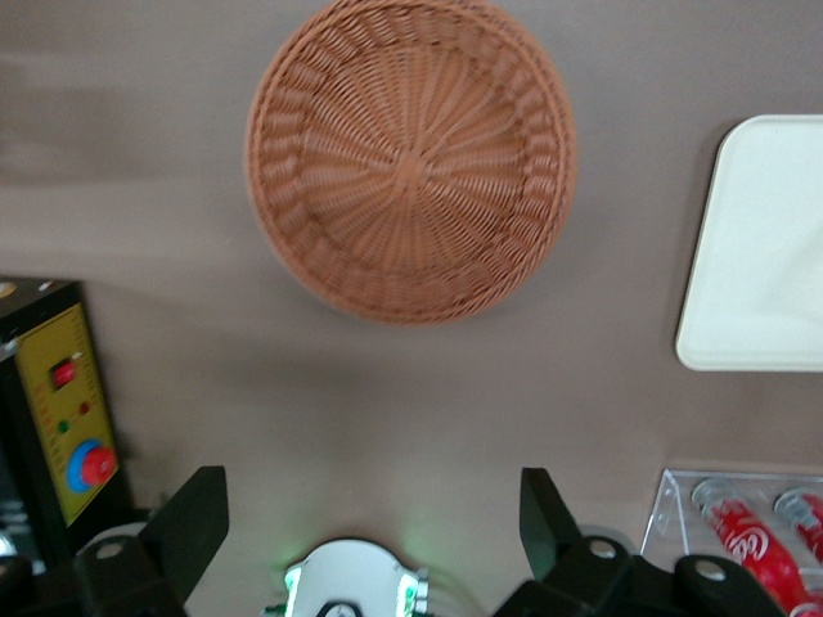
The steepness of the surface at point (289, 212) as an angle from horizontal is 57 deg.
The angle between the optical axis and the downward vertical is 23 deg.
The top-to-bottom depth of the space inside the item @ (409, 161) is 5 centimetres.
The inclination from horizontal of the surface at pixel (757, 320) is 0 deg.
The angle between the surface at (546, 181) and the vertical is 27 deg.
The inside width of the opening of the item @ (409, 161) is 27 centimetres.
